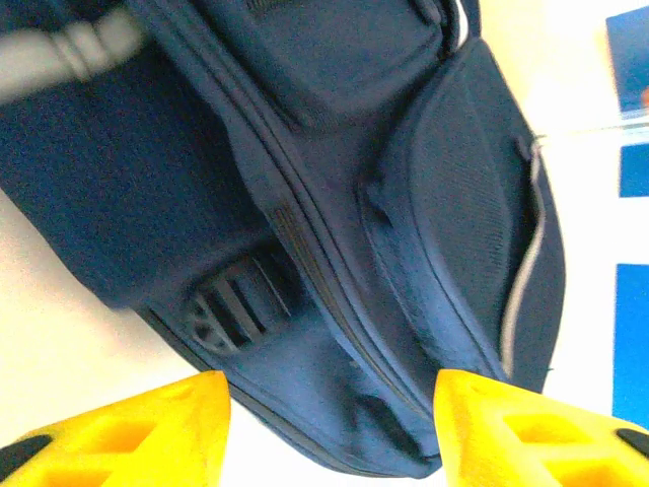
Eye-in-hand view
1. How far is the spot at (44, 343) to the spot at (628, 311)?
A. 44 inches
B. 30 inches
C. 14 inches
D. 21 inches
B
2. How far is the spot at (196, 330) to the spot at (567, 27)?
A. 23 inches
B. 38 inches
A
3. How far is the spot at (241, 461) to the spot at (58, 394)?
A. 2 inches
B. 4 inches
B
4. The spot at (628, 311) is how far from the camera?
A. 46 inches
B. 25 inches
B
